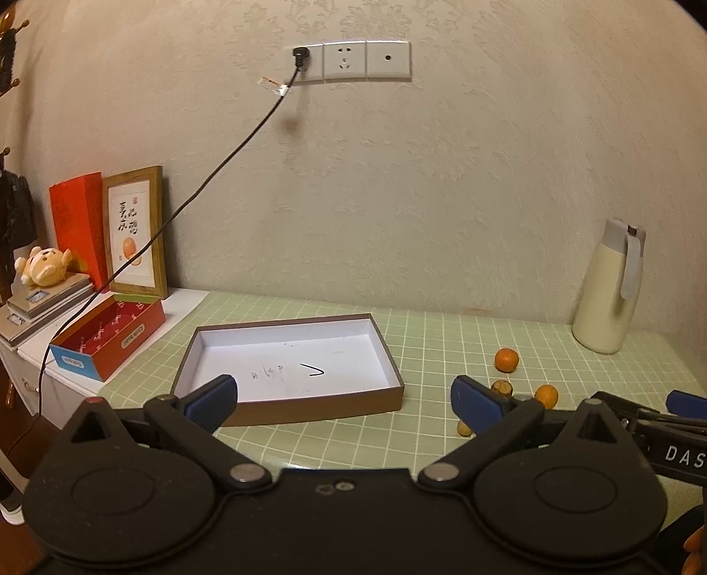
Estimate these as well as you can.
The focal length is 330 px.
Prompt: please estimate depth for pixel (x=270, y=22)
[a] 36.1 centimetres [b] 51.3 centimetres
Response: [b]

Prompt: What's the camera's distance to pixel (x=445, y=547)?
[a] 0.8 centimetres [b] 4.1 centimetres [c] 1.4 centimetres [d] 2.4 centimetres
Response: [b]

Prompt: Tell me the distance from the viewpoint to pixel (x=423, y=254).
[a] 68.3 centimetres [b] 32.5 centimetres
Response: [a]

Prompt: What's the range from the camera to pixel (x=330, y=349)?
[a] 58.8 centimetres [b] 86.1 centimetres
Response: [a]

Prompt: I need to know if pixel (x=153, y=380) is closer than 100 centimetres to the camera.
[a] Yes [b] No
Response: [a]

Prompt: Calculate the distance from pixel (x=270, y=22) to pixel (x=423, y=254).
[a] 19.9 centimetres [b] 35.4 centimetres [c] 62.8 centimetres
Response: [c]

